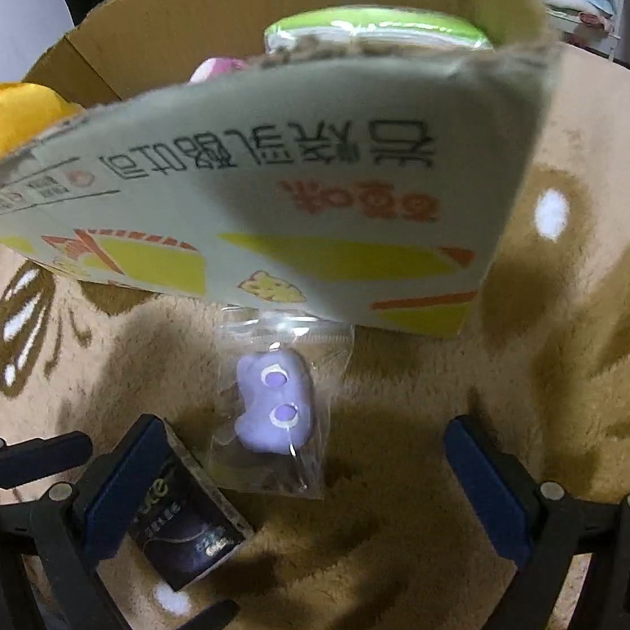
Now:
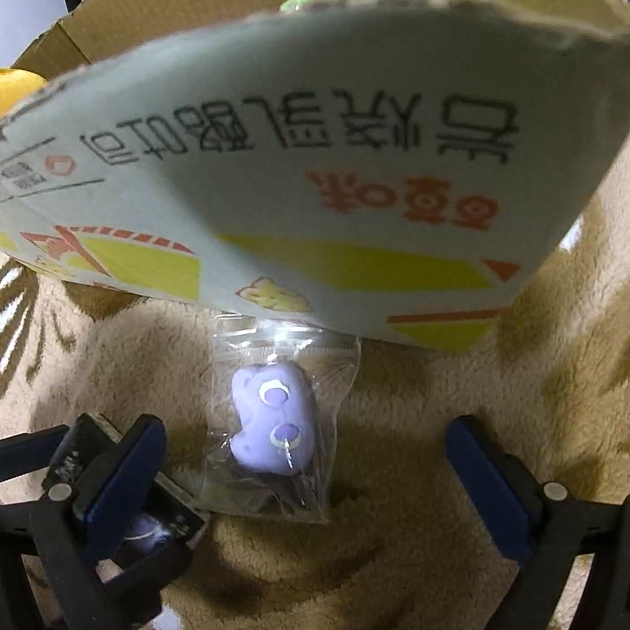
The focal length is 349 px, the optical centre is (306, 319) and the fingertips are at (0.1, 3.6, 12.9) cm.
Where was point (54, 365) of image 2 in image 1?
[72, 360]
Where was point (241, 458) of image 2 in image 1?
[244, 438]
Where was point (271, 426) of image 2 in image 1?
[271, 407]
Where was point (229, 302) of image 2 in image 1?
[233, 295]
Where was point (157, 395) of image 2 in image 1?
[168, 383]
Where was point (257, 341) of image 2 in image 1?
[260, 330]
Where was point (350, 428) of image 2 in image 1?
[343, 408]
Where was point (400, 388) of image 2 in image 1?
[391, 371]
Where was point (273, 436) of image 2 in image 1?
[273, 417]
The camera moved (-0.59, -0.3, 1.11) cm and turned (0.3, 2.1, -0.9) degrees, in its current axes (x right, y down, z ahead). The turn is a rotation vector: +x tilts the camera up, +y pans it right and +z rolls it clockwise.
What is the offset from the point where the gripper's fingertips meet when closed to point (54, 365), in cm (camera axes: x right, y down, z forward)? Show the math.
Same point in image 1: (72, 360)
Lens distortion: too large to triangulate
Estimated depth: about 16.1 cm
Right of the camera: about -14.5 cm
Down from the camera: about 2.6 cm
Offset = (right, down, depth) - fingertips = (-14.5, 2.6, 16.1) - (0.1, 3.6, 12.9) = (-14.6, -1.0, 3.2) cm
Is that point where the fingertips would close? no
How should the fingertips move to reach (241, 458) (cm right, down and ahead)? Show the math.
Same point in image 1: (244, 438)
Lens distortion: too large to triangulate
Estimated depth: about 11.3 cm
Right of the camera: about -2.2 cm
Down from the camera: about 4.8 cm
Offset = (right, down, depth) - fingertips = (-2.2, 4.8, 11.3) - (0.1, 3.6, 12.9) = (-2.3, 1.2, -1.6) cm
Is that point where the fingertips would close? maybe
